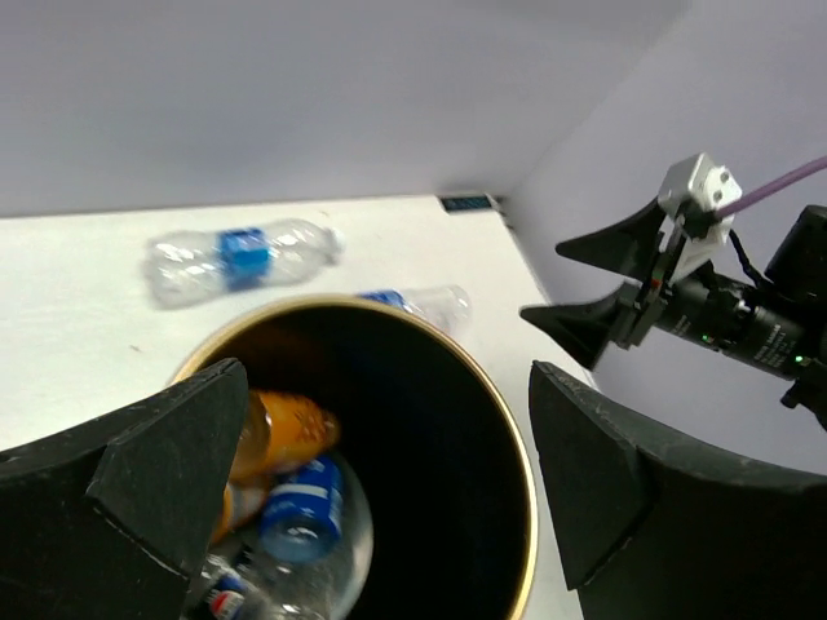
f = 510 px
- Need to know the nearer one: the bin or the bottle @ column 194, row 268.
Options: the bin | the bottle
- the bin
- how far is the bottle @ column 194, row 268 from the bin @ column 432, row 444 in real life
Options: 358mm | 988mm | 594mm
- 358mm
- How long is the bottle @ column 194, row 268 at its longest point?
Options: 67mm | 123mm | 225mm
- 225mm
